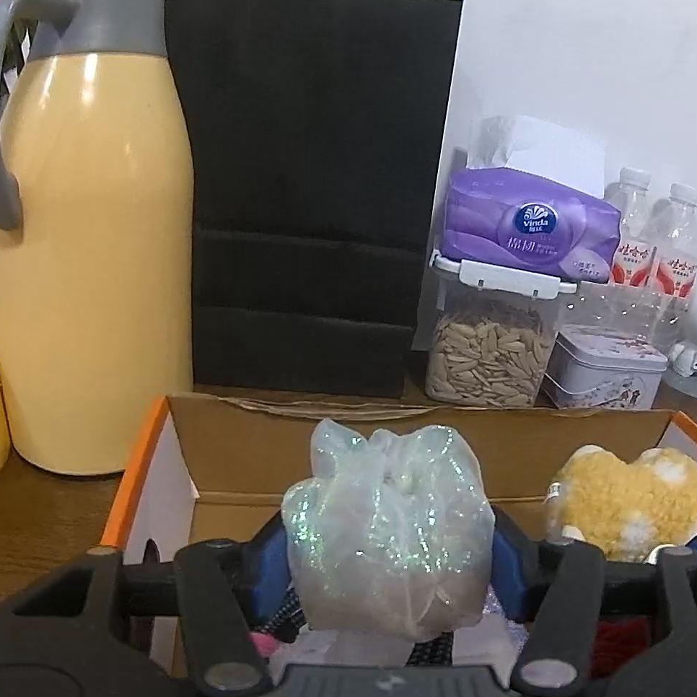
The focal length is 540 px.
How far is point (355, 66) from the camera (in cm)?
34.2
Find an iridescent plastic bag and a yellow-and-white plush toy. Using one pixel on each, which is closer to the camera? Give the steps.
Iridescent plastic bag: at (389, 523), depth ≈ 12.2 cm
Yellow-and-white plush toy: at (654, 501), depth ≈ 22.8 cm
Depths: 12.2 < 22.8
Closer to the camera: iridescent plastic bag
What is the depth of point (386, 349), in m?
0.435
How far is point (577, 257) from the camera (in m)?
0.387
